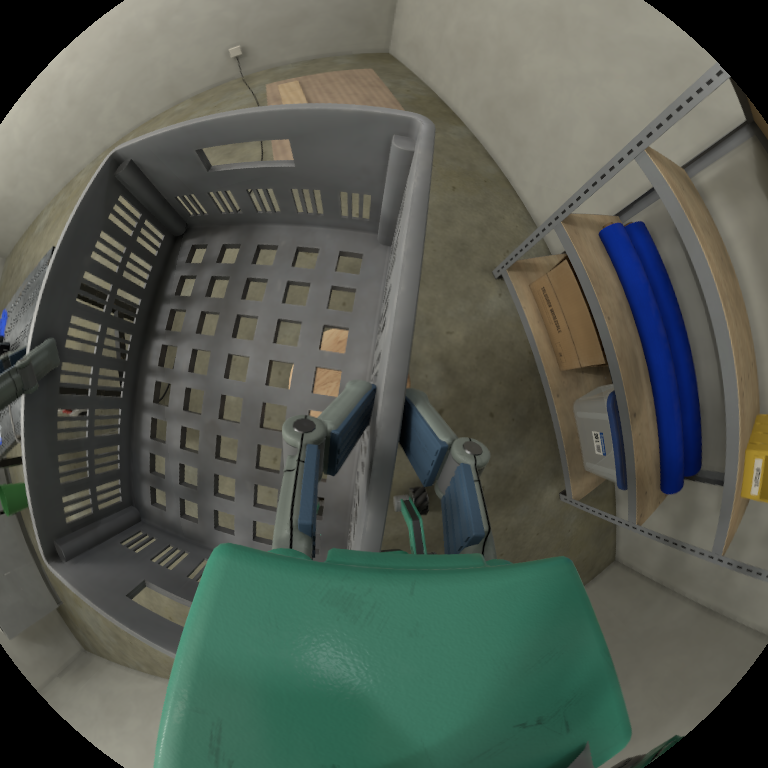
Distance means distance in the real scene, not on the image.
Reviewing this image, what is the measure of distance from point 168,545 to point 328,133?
0.419 meters

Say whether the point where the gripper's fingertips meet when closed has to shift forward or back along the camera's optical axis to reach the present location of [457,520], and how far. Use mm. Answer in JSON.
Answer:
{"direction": "back", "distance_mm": 51}

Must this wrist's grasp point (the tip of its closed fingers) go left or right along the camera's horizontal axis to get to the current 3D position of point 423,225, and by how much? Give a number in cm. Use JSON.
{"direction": "right", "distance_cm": 1.9}

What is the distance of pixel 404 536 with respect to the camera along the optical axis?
98.5 centimetres

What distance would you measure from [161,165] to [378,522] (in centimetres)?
33.6

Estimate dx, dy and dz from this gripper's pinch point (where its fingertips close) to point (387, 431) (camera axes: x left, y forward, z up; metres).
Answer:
(-0.002, -0.017, -0.004)

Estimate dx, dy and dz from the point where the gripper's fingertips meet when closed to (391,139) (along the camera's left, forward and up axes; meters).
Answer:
(-0.005, 0.019, 0.188)

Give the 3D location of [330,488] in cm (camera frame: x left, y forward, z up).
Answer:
(5.3, 25.8, -10.3)

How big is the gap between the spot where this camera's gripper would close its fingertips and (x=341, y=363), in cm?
15.0

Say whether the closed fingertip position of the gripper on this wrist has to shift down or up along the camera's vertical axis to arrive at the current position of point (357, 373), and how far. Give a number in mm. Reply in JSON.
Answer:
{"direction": "up", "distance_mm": 25}

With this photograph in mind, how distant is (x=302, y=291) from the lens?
100.8 cm

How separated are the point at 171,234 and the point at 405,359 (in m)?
0.354

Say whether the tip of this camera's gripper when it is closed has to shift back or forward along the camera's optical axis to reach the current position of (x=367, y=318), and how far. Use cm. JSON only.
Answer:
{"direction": "forward", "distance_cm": 14.6}

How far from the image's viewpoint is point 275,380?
97.7cm

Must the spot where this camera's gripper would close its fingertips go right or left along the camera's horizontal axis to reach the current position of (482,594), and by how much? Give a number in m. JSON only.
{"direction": "right", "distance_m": 0.016}

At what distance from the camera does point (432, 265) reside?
41.96 inches

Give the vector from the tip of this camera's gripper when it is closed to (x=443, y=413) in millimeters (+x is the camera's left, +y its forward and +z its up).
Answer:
(-224, 904, -96)

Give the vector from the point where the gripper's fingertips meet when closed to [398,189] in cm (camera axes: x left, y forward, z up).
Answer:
(-1.2, 5.7, 16.8)

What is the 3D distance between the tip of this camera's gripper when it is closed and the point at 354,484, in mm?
158

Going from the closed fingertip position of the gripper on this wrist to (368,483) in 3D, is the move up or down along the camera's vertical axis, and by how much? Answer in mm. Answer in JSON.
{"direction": "down", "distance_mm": 26}
